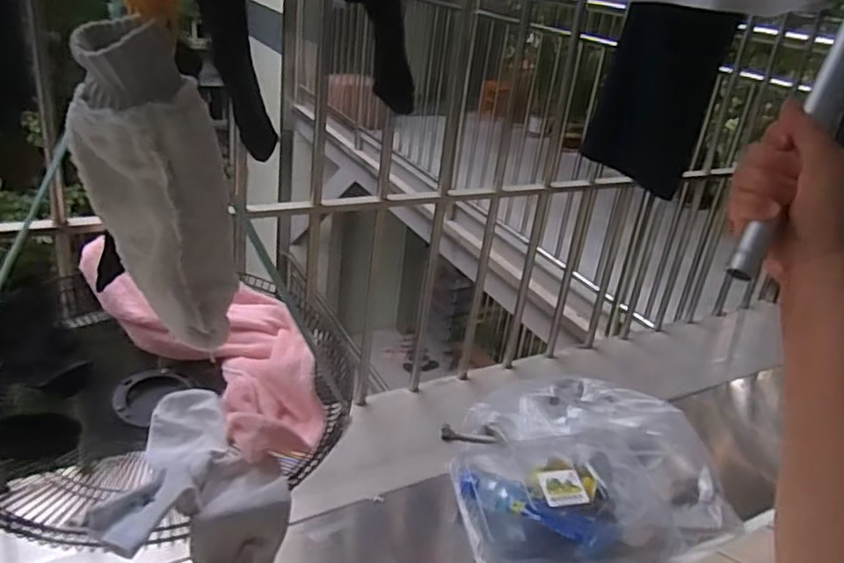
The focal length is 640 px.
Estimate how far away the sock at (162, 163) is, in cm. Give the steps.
Edges: (101, 20), (213, 352)
Actual size ≈ 20.9 cm
Size in pixels = √((213 - 101)² + (352 - 20)²) = 350 px
Distance = focal length · actual size / size in pixels = 640 · 20.9 / 350 = 38.2 cm
